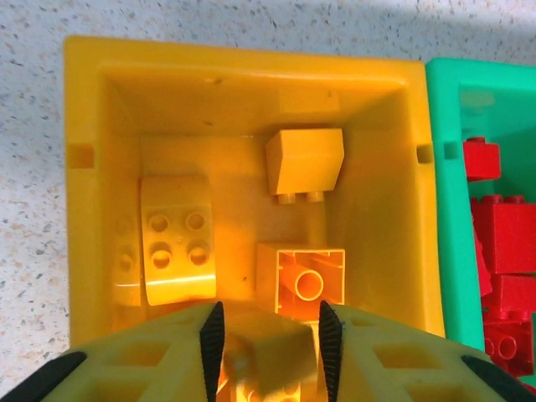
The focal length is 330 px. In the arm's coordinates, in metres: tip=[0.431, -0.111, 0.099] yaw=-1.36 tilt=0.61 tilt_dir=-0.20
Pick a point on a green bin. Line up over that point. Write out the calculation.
Green bin: pixel (448, 209)
Spot straight below the gripper: (231, 277)
Error right in the picture ≈ 0.066 m
Error up in the picture ≈ 0.033 m
Picture right, in the arm's axes = (cos(yaw), sin(yaw)) = (cos(-1.36), sin(-1.36)) = (0.209, -0.978)
Picture up, in the arm's axes = (-sin(yaw), cos(yaw)) = (0.978, 0.209)
Move = error right * picture right + error up * picture up = 0.066 * (0.209, -0.978) + 0.033 * (0.978, 0.209) = (0.046, -0.058) m
Target = tip + move = (0.431, -0.111) + (0.046, -0.058) = (0.477, -0.169) m
Distance to move = sqrt(0.046^2 + (-0.058)^2) = 0.074 m
Already lined up (within 0.02 m)? 0.074 >= 0.02, so no
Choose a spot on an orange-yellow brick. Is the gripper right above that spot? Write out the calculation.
Orange-yellow brick: pixel (266, 352)
Spot straight below the gripper: (231, 277)
Error right in the picture ≈ -0.002 m
Error up in the picture ≈ -0.009 m
Picture right, in the arm's axes = (cos(yaw), sin(yaw)) = (cos(-1.36), sin(-1.36)) = (0.209, -0.978)
Picture up, in the arm's axes = (-sin(yaw), cos(yaw)) = (0.978, 0.209)
Move = error right * picture right + error up * picture up = -0.002 * (0.209, -0.978) + (-0.009) * (0.978, 0.209) = (-0.009, 0.000) m
Target = tip + move = (0.431, -0.111) + (-0.009, 0.000) = (0.422, -0.111) m
Distance to move = sqrt((-0.009)^2 + 0.000^2) = 0.009 m
Lined up (within 0.02 m)? 0.009 < 0.02, so yes
